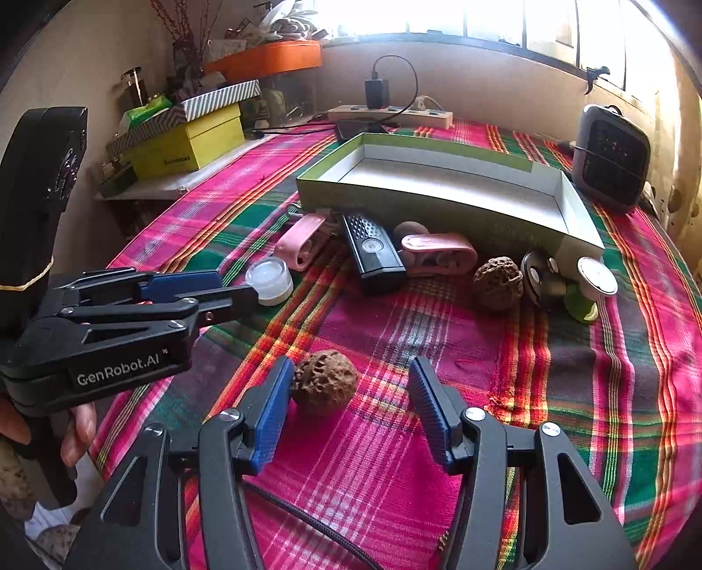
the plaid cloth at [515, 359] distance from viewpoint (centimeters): 11.9
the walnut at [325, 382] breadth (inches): 1.0
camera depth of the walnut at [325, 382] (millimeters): 102
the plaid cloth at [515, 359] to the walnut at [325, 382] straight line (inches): 3.8
